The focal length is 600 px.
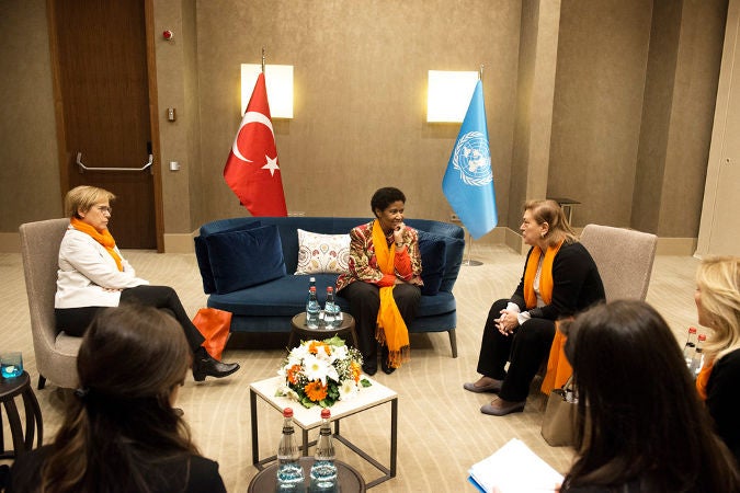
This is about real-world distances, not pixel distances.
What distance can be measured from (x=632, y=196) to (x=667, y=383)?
24.5 feet

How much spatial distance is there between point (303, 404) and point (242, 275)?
1704 millimetres

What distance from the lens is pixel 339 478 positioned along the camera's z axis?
2.10 meters

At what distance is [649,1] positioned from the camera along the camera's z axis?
7512 mm

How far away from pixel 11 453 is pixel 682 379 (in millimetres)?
2874

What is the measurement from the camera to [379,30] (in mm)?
7301

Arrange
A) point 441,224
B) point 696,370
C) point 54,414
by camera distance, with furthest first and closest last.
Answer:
point 441,224
point 54,414
point 696,370

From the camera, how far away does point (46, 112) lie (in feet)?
22.4

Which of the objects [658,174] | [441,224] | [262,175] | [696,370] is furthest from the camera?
[658,174]

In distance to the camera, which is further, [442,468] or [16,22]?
[16,22]

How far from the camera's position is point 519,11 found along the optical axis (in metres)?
7.39

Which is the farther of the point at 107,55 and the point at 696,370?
the point at 107,55

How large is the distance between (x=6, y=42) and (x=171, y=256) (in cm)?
300

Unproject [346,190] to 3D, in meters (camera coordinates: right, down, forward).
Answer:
(-0.29, -0.72, 7.65)

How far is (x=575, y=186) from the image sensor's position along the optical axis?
7902 millimetres

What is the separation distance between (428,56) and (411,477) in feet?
19.0

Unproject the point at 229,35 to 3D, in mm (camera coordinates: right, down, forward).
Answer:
(-1683, -2531, 7180)

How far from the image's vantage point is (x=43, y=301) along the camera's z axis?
3.19 meters

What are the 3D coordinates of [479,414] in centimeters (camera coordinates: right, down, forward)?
(61, 93, 331)

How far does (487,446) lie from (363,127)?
5.21 meters

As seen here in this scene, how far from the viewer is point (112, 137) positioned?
6.93 m

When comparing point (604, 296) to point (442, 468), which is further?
point (604, 296)

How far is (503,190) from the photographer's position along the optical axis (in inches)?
310
